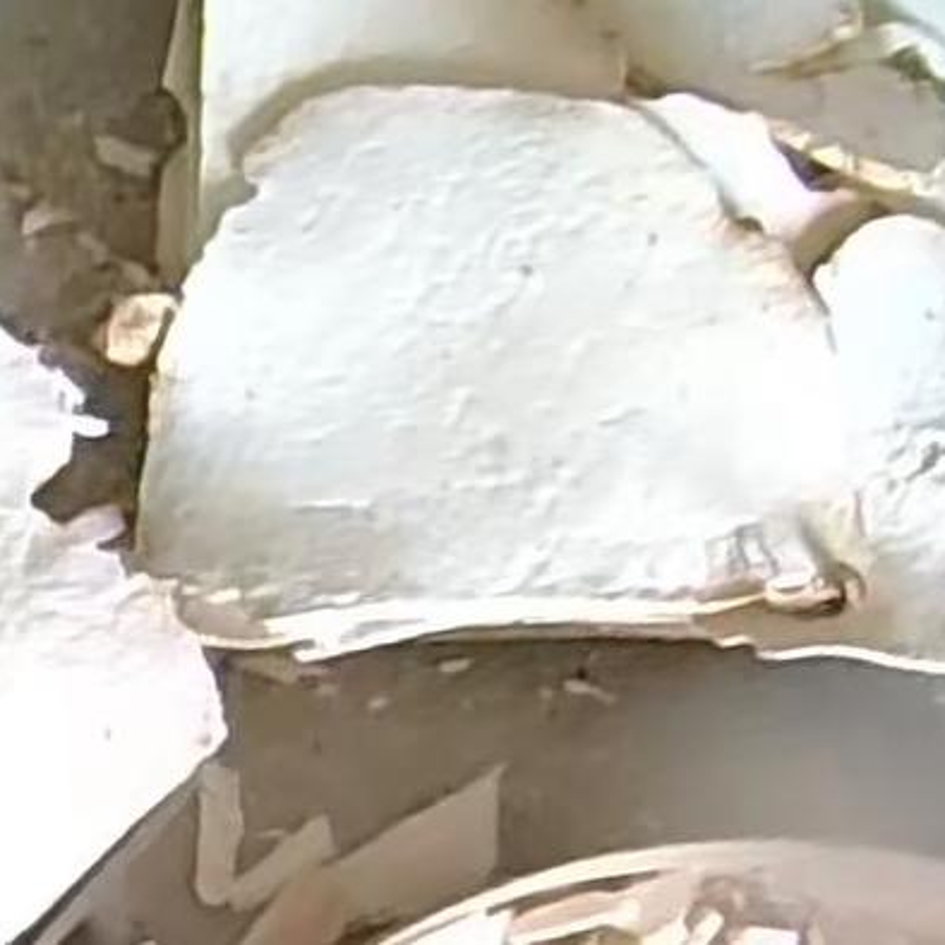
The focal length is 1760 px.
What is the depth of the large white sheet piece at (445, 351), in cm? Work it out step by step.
Edges: (166, 351), (829, 351)
True span ~ 14.4 cm
Span in pixels = 829 - 166 = 663 px
Depth = focal length * true span / span in pixels = 1760 * 14.4 / 663 = 38.2 cm
